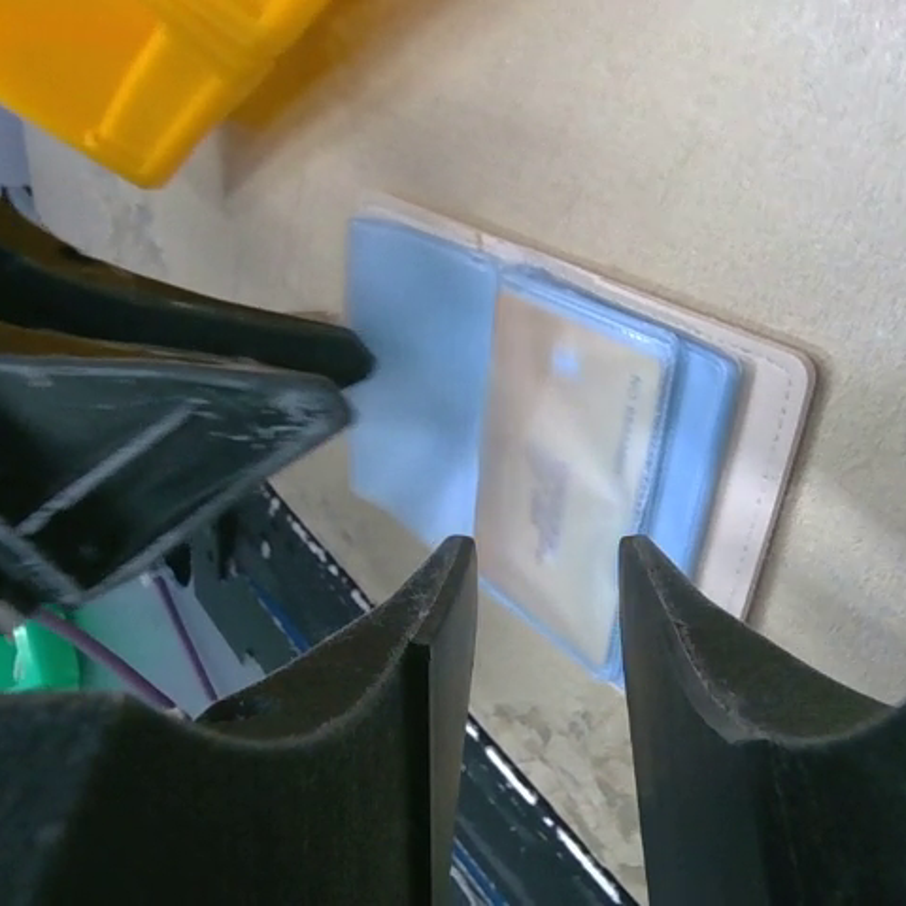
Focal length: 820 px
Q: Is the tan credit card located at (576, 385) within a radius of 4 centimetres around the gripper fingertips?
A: No.
